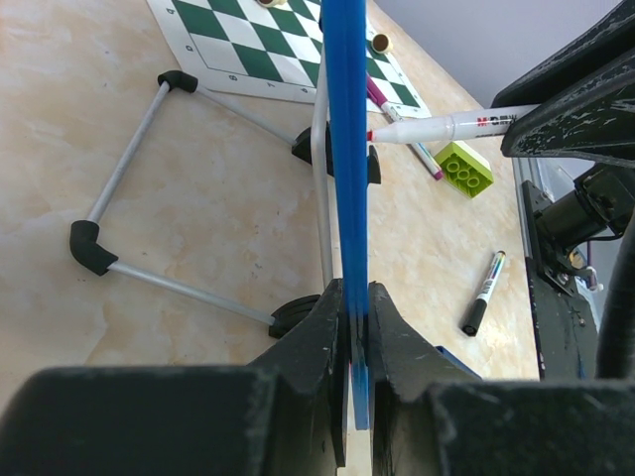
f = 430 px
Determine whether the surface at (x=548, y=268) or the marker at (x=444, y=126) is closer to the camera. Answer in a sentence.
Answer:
Of the surface at (x=548, y=268) and the marker at (x=444, y=126), the one in front from the camera's view is the marker at (x=444, y=126).
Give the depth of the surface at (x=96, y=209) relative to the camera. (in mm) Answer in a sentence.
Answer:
The distance between the lens and the surface at (x=96, y=209) is 211 millimetres.
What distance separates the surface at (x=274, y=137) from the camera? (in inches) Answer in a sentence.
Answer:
The distance from the camera to the surface at (x=274, y=137) is 12.7 inches.
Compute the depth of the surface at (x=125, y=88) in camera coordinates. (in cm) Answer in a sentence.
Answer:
In camera coordinates, the surface at (x=125, y=88) has a depth of 26.4 centimetres.
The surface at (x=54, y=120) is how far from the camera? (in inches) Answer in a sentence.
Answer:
Measured from the camera, the surface at (x=54, y=120) is 8.9 inches away.
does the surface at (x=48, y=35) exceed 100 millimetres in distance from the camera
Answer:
Yep
